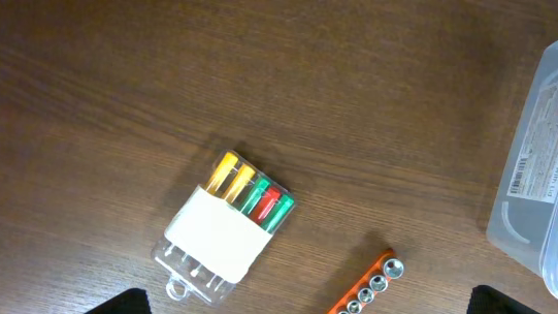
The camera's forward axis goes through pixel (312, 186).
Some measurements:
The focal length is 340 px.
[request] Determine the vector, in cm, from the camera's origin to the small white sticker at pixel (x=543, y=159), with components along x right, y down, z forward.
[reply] (14.7, -1.7, 21.1)
